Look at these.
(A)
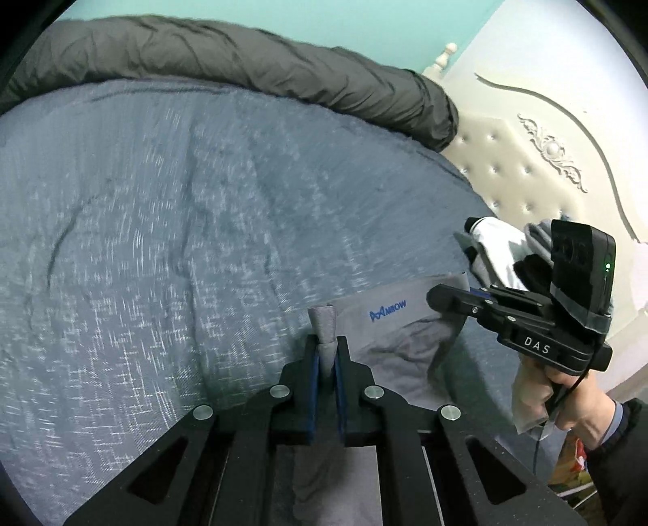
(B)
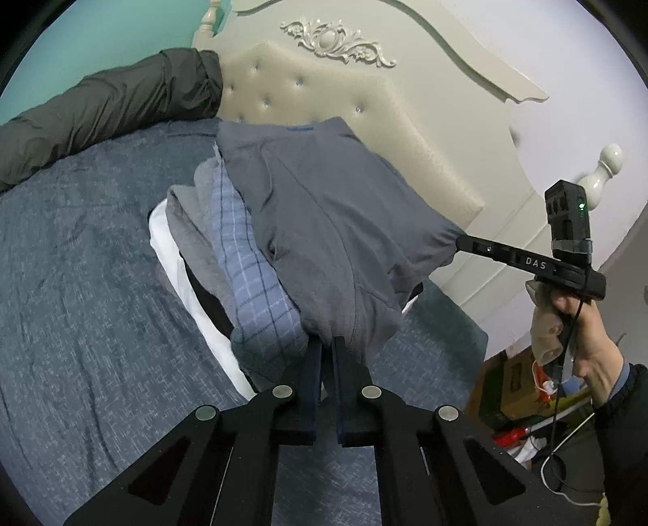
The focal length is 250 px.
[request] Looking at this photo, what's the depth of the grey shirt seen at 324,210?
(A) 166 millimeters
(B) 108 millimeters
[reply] A
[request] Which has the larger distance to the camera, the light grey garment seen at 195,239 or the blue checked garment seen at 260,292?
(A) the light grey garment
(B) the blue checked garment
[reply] A
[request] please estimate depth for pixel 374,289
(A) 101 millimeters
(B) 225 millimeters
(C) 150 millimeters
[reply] C
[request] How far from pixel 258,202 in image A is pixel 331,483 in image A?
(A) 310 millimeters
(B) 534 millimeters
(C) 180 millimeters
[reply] A
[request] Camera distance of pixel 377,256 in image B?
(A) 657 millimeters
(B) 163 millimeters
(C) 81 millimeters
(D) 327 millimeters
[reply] B
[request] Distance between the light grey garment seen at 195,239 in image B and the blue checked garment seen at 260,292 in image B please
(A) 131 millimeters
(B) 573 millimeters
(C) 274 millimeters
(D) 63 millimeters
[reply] A
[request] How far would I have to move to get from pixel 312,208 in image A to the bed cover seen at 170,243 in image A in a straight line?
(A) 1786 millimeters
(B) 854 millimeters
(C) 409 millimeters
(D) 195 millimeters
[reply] D
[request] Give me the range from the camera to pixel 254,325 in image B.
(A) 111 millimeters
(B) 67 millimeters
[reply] A
